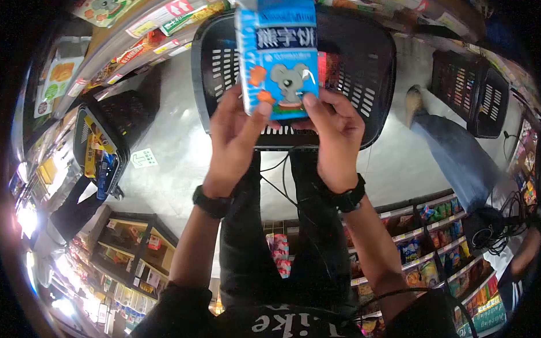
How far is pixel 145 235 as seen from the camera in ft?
4.408

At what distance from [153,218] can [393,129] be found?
211.6 centimetres

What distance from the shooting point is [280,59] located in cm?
16.1

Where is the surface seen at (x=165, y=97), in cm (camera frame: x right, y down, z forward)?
(-58.3, -39.8, 79.9)

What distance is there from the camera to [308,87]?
18.2cm

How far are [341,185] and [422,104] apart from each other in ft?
3.120

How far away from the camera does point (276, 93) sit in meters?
0.187

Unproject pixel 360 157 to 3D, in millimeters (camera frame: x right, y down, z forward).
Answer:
(575, -77, 1026)

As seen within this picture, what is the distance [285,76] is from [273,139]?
1.129ft

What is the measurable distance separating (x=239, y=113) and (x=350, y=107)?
5.70 inches

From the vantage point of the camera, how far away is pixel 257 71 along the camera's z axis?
0.171m

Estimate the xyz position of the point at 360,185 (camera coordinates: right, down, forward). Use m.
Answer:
(0.130, 0.024, 0.231)

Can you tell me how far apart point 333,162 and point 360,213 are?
4.15 inches

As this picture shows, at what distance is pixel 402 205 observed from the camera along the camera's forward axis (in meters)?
1.181

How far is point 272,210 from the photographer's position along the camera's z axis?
1405 mm

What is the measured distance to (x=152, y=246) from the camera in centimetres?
136.9

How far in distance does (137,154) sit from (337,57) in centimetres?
135.5

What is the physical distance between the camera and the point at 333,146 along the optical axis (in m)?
0.197
